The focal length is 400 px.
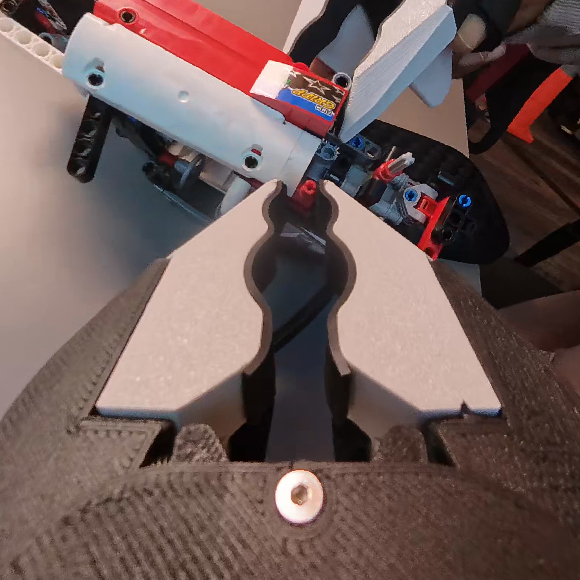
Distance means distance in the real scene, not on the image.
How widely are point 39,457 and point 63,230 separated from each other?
157 mm

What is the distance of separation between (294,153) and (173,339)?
9.0cm

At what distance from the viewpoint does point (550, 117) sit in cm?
278.0

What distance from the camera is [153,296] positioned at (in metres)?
0.087

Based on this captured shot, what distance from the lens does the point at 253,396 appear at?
0.077 metres

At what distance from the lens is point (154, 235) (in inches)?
8.38

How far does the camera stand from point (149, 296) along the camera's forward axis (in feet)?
0.287

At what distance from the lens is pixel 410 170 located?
312 mm

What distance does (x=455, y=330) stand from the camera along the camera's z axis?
0.260 feet

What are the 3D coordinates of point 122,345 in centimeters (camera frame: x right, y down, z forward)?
(-3.1, 0.9, 7.8)

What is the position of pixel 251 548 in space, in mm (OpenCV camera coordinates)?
(-4, 28, 52)

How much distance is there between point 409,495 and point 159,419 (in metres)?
0.038

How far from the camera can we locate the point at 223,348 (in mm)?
77

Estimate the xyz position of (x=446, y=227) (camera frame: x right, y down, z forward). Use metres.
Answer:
(0.072, -0.030, 0.181)

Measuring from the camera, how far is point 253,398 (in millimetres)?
78
